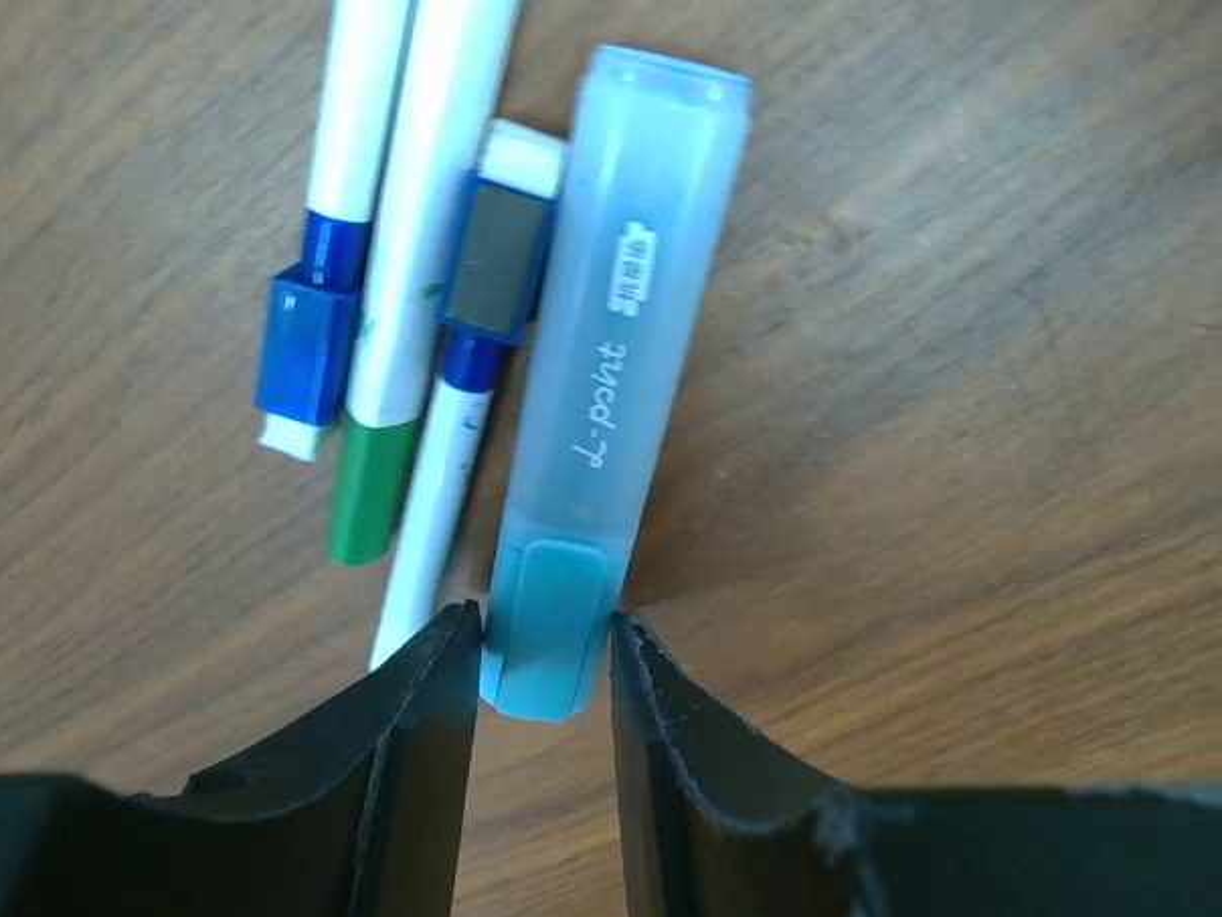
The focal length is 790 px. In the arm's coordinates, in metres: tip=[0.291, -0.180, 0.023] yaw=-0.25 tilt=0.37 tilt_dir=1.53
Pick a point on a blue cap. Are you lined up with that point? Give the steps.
Blue cap: pixel (308, 345)
Where the gripper would land: (544, 622)
Gap right in the picture ~ -0.034 m
Gap up in the picture ~ 0.054 m
Picture right, in the arm's axes = (cos(yaw), sin(yaw)) = (cos(-0.25), sin(-0.25)) = (0.969, -0.247)
Picture up, in the arm's axes = (-sin(yaw), cos(yaw)) = (0.247, 0.969)
Move = gap right * picture right + gap up * picture up = -0.034 * (0.969, -0.247) + 0.054 * (0.247, 0.969) = (-0.020, 0.061) m
New position = tip + move = (0.291, -0.180) + (-0.020, 0.061) = (0.271, -0.119) m
Distance to move = sqrt((-0.020)**2 + 0.061**2) = 0.064 m
Lined up (within 0.02 m)? 0.064 >= 0.02, so no
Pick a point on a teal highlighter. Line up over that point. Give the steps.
Teal highlighter: pixel (605, 385)
Where the gripper would land: (544, 622)
Gap right in the picture ~ 0.011 m
Gap up in the picture ~ 0.049 m
Picture right, in the arm's axes = (cos(yaw), sin(yaw)) = (cos(-0.25), sin(-0.25)) = (0.969, -0.247)
Picture up, in the arm's axes = (-sin(yaw), cos(yaw)) = (0.247, 0.969)
Move = gap right * picture right + gap up * picture up = 0.011 * (0.969, -0.247) + 0.049 * (0.247, 0.969) = (0.023, 0.045) m
New position = tip + move = (0.291, -0.180) + (0.023, 0.045) = (0.314, -0.135) m
Distance to move = sqrt(0.023**2 + 0.045**2) = 0.051 m
Lined up before moving (within 0.02 m)? 0.051 >= 0.02, so no
